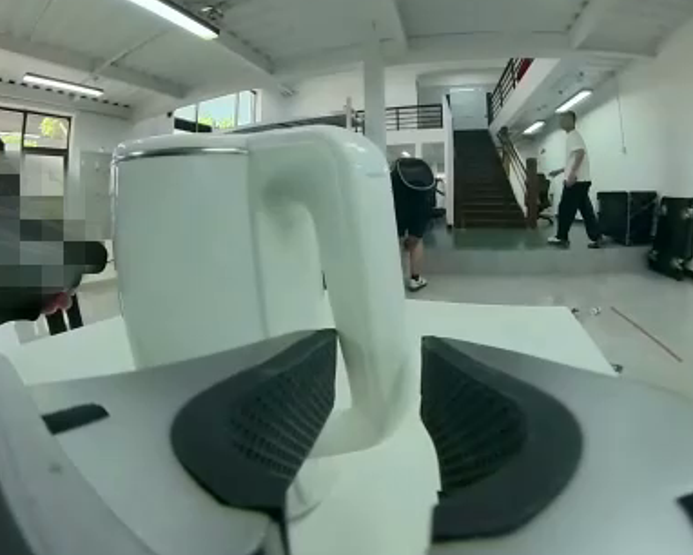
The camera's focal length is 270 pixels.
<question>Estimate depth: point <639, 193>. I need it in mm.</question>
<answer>1921</answer>
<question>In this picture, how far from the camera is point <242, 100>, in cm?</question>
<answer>416</answer>
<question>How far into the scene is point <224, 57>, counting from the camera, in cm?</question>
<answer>262</answer>
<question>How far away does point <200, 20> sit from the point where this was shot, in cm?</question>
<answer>154</answer>
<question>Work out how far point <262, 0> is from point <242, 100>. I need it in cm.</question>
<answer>285</answer>
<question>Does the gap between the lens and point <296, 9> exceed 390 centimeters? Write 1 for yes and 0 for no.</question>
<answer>0</answer>
